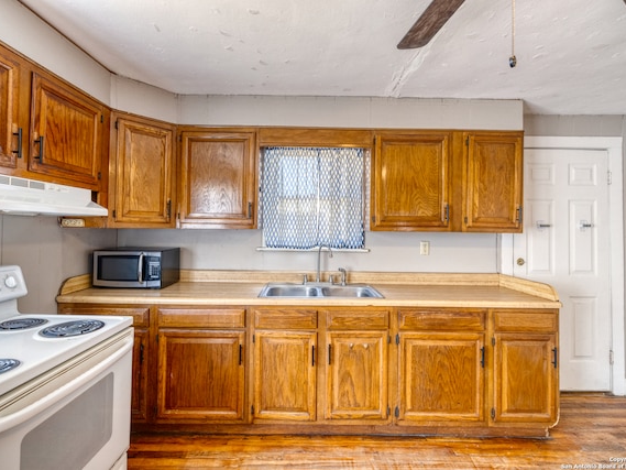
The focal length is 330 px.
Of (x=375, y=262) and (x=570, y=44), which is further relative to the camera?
(x=375, y=262)

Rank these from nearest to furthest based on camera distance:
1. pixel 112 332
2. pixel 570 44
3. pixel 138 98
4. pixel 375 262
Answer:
pixel 112 332
pixel 570 44
pixel 138 98
pixel 375 262

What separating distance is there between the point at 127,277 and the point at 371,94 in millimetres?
2111

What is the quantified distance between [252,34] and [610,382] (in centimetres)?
362

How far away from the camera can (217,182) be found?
234 cm

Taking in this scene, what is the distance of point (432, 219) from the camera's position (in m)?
2.38

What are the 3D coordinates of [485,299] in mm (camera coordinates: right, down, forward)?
(1067, 402, 2077)

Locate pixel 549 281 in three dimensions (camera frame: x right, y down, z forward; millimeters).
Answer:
(1896, 371, 2709)

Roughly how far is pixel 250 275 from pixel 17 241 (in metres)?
1.42

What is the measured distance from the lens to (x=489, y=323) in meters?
2.05

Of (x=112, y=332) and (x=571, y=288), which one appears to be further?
(x=571, y=288)

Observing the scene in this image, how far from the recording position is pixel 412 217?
2.38 m

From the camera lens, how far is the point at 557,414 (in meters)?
2.05

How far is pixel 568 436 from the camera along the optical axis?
2.14 metres

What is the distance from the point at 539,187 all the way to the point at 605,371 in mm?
1563

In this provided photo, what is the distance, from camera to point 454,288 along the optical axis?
8.12 feet

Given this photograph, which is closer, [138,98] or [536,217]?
[138,98]

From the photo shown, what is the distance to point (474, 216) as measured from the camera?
7.80 feet

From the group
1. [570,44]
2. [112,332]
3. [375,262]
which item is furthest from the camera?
[375,262]

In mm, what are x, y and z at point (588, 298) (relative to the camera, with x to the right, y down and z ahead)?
(2208, 513, 2722)

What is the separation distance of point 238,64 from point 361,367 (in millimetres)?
1986

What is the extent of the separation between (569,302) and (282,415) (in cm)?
242

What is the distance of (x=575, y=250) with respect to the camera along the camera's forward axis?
2722mm
